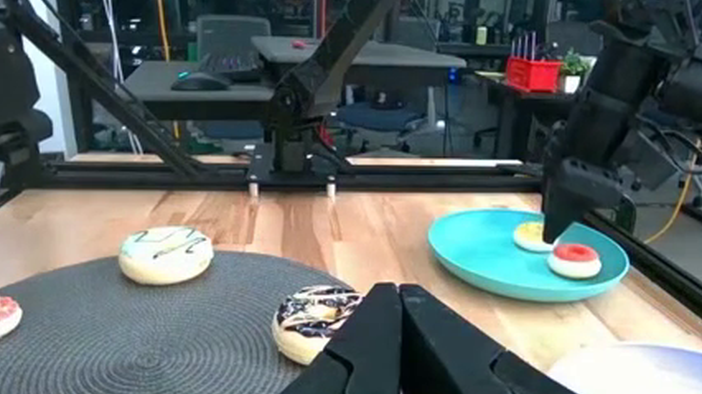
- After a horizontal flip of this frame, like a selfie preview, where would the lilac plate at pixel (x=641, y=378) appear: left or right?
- Left
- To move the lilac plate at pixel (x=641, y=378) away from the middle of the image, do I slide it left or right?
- Right
